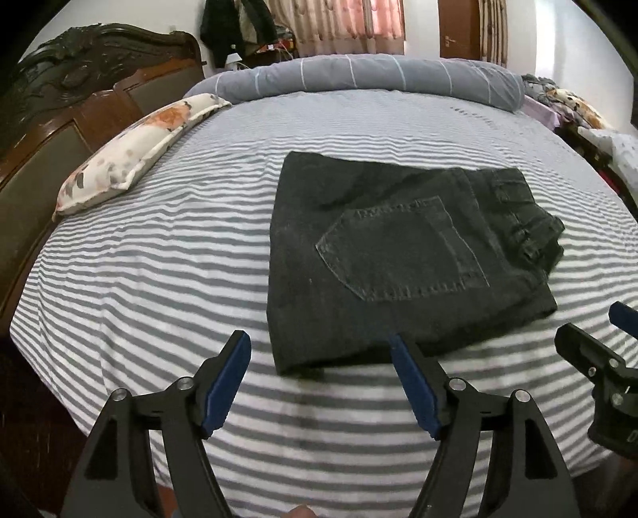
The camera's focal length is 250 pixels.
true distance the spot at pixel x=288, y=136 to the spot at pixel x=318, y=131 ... 2.3 inches.
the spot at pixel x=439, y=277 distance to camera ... 7.1 inches.
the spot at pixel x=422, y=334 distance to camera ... 6.2 inches.
